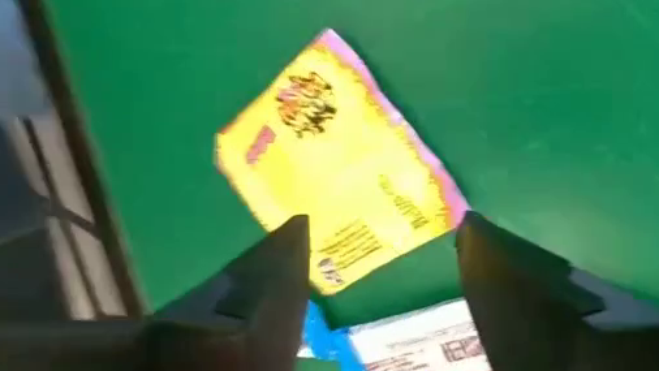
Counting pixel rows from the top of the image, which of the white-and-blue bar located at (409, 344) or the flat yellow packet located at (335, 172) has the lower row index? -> the flat yellow packet
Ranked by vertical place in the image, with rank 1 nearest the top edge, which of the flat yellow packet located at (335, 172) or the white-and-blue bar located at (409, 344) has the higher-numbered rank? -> the white-and-blue bar
